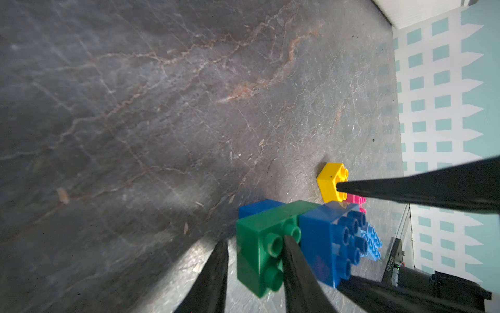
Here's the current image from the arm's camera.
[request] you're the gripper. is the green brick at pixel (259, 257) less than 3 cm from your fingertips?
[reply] Yes.
